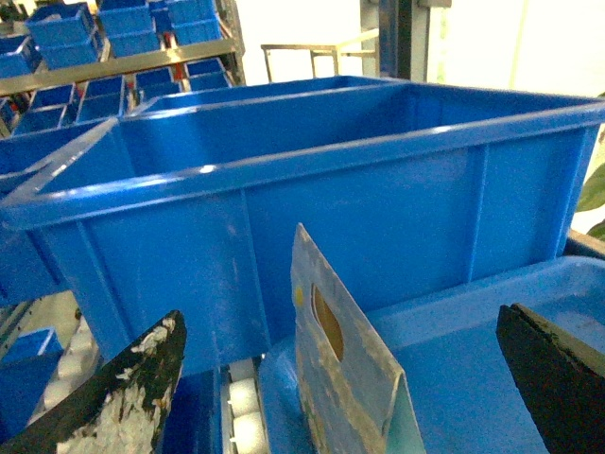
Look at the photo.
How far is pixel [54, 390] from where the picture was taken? 0.361 meters
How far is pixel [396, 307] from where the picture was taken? 0.338 meters
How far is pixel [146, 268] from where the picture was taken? 0.254 meters
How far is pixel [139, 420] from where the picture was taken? 0.077 meters
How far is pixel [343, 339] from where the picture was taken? 0.159 meters
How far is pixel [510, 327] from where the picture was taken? 0.099 meters
